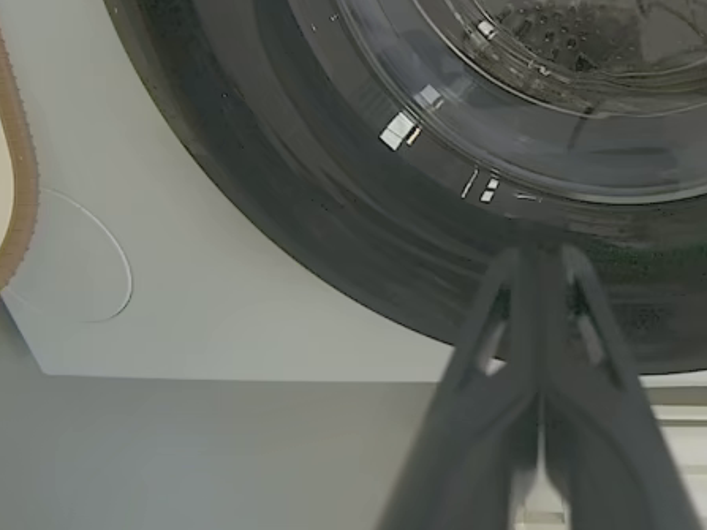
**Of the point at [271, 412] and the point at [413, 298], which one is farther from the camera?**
the point at [271, 412]

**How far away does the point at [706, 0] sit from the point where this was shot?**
31.9 cm

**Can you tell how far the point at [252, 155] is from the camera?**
38.0 cm

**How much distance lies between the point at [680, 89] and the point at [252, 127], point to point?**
20.5 cm

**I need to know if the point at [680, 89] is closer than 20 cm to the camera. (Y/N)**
N

